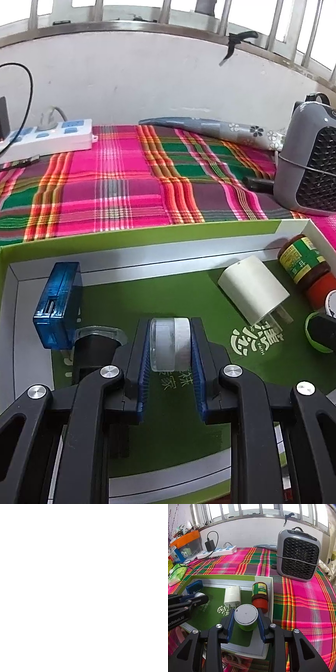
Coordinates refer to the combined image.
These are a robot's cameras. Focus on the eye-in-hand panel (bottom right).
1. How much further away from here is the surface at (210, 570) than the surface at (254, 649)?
Depth difference is 16.8 centimetres.
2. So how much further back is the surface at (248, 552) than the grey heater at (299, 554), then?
21.8 centimetres farther.
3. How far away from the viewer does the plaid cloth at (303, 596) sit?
Roughly 16.2 centimetres from the viewpoint.
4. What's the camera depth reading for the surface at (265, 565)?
26.3 centimetres or so.
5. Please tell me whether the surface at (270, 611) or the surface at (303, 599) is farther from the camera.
That would be the surface at (303, 599).
